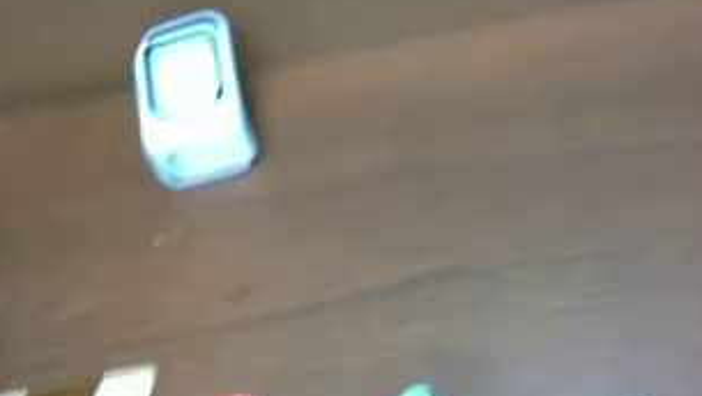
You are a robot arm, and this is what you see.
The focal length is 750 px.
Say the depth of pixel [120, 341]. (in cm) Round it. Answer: 59 cm
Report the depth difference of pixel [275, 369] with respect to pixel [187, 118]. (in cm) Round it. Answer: -8 cm
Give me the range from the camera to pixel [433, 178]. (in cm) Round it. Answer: 61 cm
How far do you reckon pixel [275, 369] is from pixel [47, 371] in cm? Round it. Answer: 20 cm
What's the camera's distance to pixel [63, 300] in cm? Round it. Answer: 62 cm
